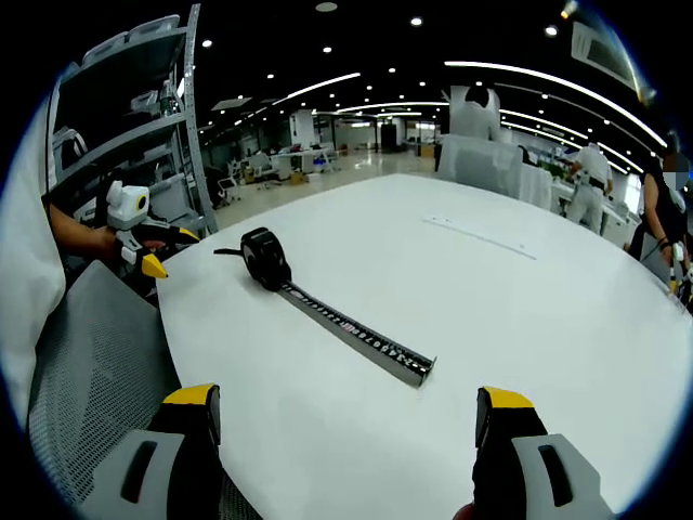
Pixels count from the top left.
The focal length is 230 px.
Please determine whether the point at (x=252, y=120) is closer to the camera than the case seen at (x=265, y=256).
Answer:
no
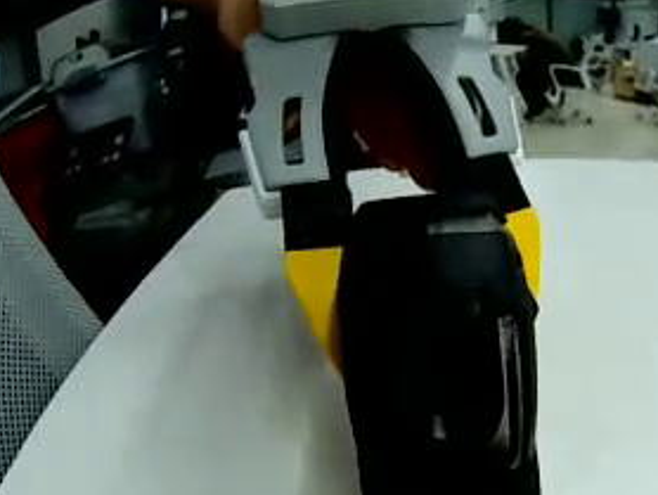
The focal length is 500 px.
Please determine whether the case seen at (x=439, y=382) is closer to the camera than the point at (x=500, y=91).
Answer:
yes
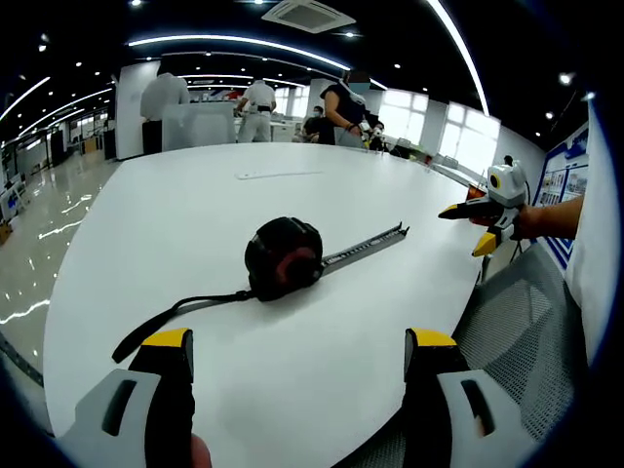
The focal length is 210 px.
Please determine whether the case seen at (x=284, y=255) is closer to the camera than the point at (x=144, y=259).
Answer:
yes
